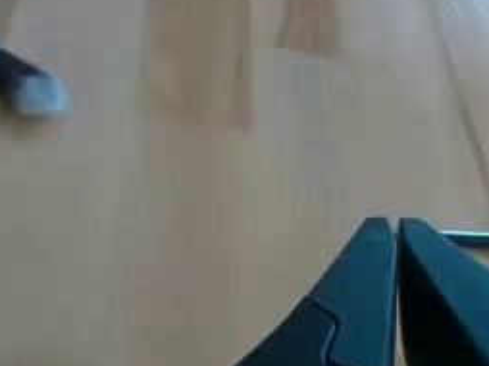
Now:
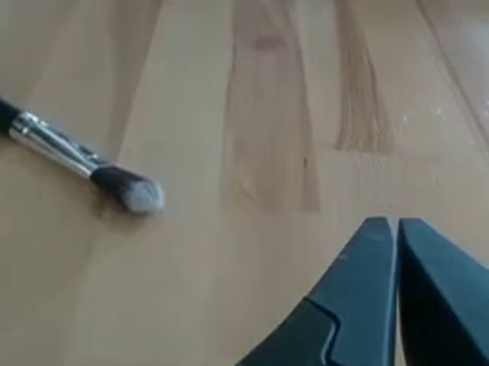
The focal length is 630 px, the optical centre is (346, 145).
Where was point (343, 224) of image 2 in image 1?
[278, 147]
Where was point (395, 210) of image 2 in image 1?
[339, 139]
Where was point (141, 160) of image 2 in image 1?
[33, 47]
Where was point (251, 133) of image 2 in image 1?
[178, 16]
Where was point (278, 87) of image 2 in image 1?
out of view
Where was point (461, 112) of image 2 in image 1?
[420, 13]
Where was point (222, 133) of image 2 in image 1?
[143, 13]
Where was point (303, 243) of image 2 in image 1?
[229, 169]
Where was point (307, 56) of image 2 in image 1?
out of view
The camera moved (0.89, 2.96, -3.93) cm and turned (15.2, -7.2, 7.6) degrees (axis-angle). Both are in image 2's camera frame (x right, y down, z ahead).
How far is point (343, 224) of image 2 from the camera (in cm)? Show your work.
Same point in image 1: (278, 147)
Lens distortion: small
Without the rotation = (278, 147) rotated by (-15.2, 7.2, -7.6) degrees = (369, 322)
Disparity in y = 322 − 224 = 98 px
Pixels from centre = 322 − 145 = 177 px
Depth = (focal length × move down − pixels from centre × move ahead) / disparity = (630 × 2.96 − 177 × (-3.93)) / 98 = (1864.8 − (-695.61)) / 98 = 2560.41 / 98 = 26.1 cm
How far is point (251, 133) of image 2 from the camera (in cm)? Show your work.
Same point in image 1: (178, 16)
Lens distortion: small
Without the rotation = (178, 16) rotated by (-15.2, 7.2, -7.6) degrees = (258, 203)
Disparity in y = 203 − 133 = 70 px
Pixels from centre = 203 − 145 = 58 px
Depth = (focal length × move down − pixels from centre × move ahead) / disparity = (630 × 2.96 − 58 × (-3.93)) / 70 = (1864.8 − (-227.94)) / 70 = 2092.74 / 70 = 29.9 cm
